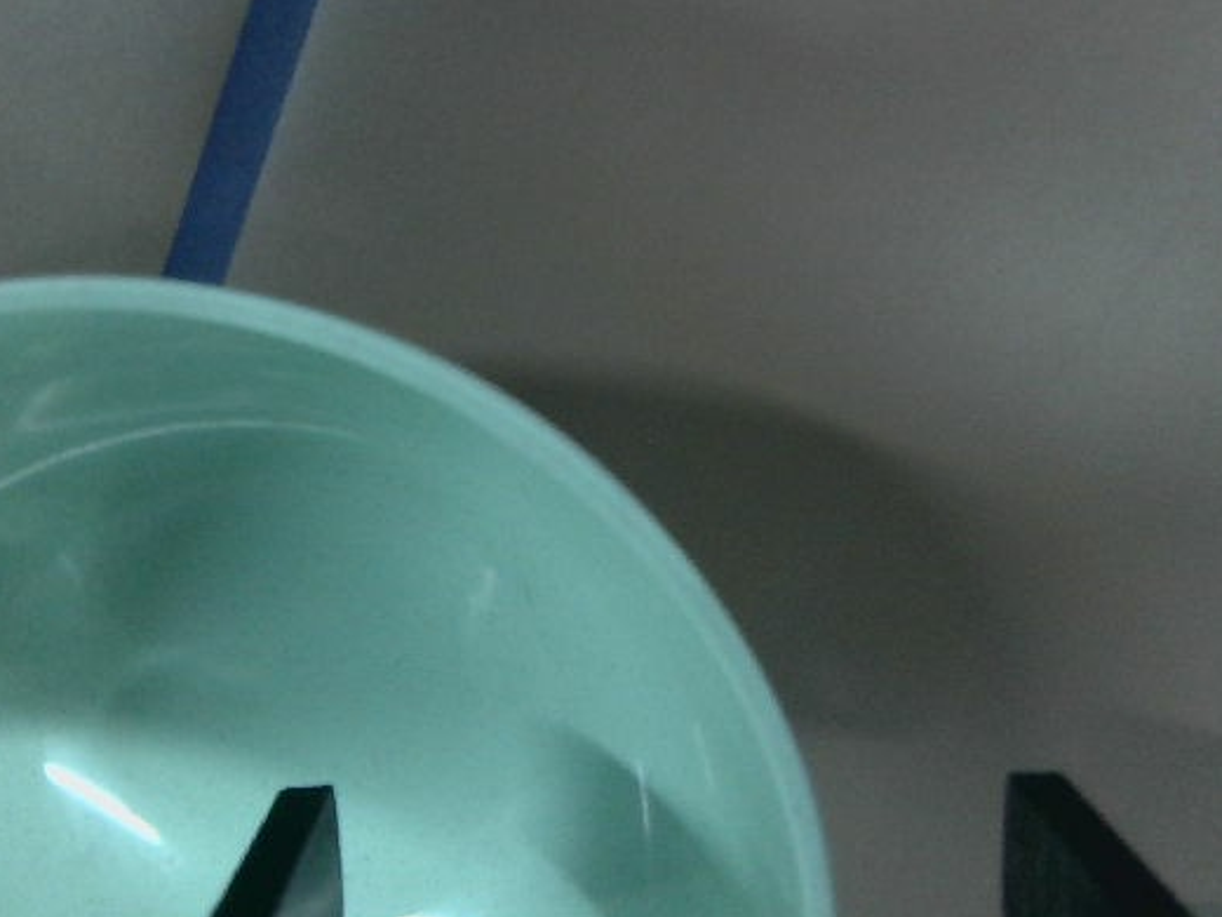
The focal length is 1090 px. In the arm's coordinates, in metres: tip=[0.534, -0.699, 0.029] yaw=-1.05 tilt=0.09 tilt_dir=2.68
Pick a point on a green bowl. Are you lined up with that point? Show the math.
Green bowl: at (179, 551)
Going straight down, the gripper lands at: (664, 716)
Error right in the image ~ -0.081 m
Error up in the image ~ 0.032 m
Image right, in the arm's axes = (cos(yaw), sin(yaw)) = (cos(-1.05), sin(-1.05)) = (0.498, -0.867)
Image up, in the arm's axes = (-sin(yaw), cos(yaw)) = (0.867, 0.498)
Move = error right * image right + error up * image up = -0.081 * (0.498, -0.867) + 0.032 * (0.867, 0.498) = (-0.013, 0.086) m
Target = tip + move = (0.534, -0.699) + (-0.013, 0.086) = (0.521, -0.613) m
Distance to move = sqrt((-0.013)**2 + 0.086**2) = 0.087 m
Lined up (within 0.02 m)? 0.087 >= 0.02, so no
